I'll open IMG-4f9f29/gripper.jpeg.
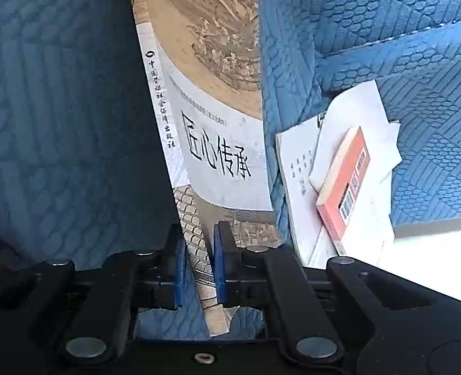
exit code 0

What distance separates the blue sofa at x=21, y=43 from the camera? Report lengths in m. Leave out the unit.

0.181

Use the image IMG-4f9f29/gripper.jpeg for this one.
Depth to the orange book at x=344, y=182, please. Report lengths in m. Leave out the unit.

0.475

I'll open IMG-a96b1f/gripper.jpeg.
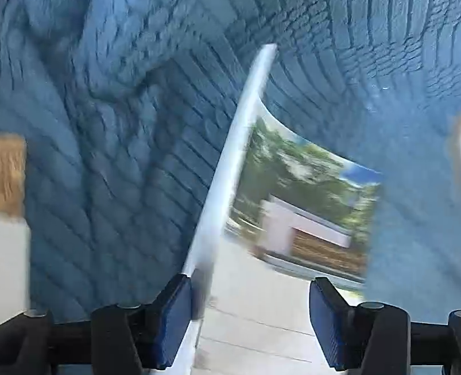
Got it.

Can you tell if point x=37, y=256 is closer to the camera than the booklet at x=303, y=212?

Yes.

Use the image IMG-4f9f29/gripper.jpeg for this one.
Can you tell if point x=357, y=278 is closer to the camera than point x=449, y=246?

Yes.

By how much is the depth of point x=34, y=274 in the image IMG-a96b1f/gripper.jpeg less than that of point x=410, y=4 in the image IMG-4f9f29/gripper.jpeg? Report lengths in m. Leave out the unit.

0.202

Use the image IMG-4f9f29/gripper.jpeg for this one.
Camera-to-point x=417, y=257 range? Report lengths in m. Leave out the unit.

0.696

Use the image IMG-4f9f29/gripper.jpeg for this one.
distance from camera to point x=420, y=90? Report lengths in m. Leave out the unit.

0.439

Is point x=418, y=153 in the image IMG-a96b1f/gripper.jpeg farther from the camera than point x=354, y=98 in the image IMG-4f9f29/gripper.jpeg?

No.

